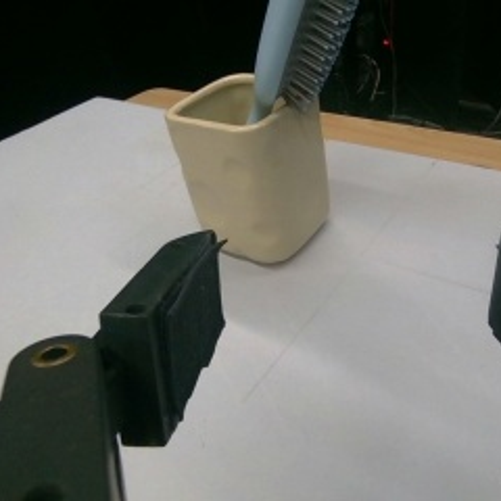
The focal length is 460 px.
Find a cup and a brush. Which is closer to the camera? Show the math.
Cup: at (255, 168), depth ≈ 26.8 cm
Brush: at (303, 24), depth ≈ 23.4 cm
Comparison: 23.4 < 26.8
Closer: brush
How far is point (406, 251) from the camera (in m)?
0.324
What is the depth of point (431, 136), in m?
0.497
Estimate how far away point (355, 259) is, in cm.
32.1
